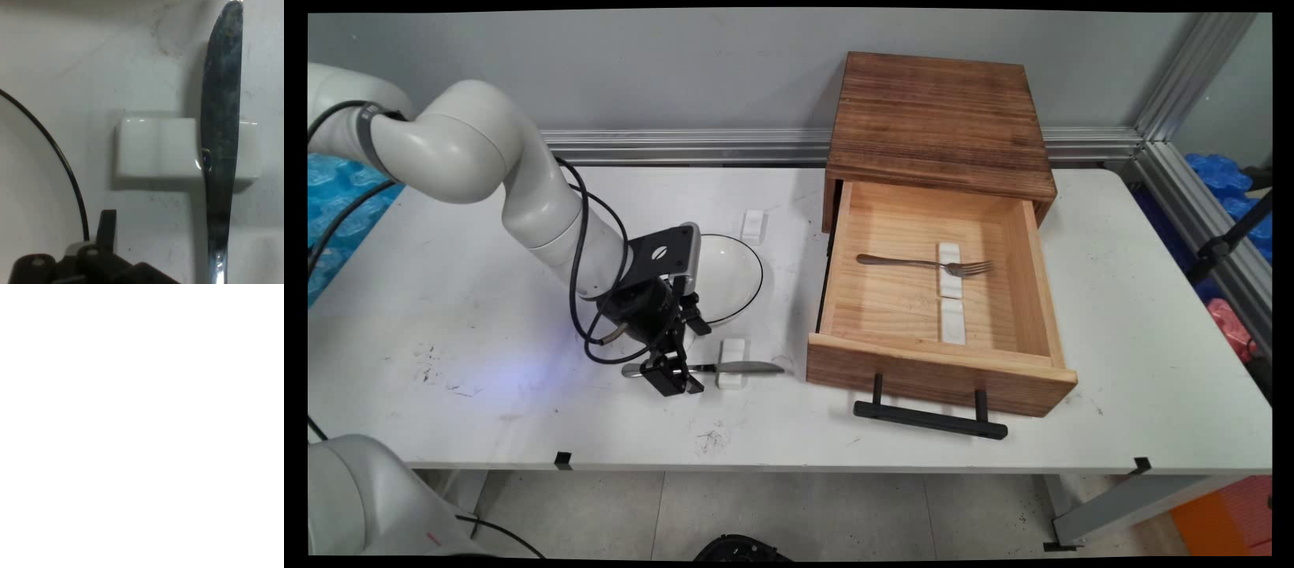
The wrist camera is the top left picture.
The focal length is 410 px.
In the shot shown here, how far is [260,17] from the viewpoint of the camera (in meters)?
0.230

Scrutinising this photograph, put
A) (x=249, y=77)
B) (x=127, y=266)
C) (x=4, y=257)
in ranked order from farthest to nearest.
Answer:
(x=249, y=77) → (x=4, y=257) → (x=127, y=266)

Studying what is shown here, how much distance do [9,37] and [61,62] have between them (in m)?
0.031

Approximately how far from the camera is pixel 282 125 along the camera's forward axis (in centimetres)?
22.0

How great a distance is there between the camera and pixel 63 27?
0.741ft

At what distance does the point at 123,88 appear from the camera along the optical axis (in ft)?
0.726

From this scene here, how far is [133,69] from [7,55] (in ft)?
0.224

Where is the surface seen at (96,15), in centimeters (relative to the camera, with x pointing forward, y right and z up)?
(22.7, -2.5, 7.0)

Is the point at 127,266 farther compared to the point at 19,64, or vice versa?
the point at 19,64

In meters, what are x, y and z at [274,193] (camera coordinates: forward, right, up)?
(0.214, 0.068, -0.027)

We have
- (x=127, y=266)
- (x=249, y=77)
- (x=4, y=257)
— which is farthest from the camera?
(x=249, y=77)

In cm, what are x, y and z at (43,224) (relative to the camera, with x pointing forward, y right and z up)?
(20.7, -5.0, -4.2)

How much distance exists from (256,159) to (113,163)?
72 millimetres

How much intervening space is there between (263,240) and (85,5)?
0.157 meters

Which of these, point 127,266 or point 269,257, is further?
point 269,257

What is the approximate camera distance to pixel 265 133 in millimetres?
219

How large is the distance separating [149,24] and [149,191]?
0.299 feet

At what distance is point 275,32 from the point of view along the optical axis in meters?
0.228

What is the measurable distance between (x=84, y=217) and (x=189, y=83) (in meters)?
0.093

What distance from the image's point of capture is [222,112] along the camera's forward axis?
19.6 centimetres

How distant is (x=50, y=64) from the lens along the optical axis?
0.223 metres

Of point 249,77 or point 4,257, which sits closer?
point 4,257

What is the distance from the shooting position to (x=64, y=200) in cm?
20.8
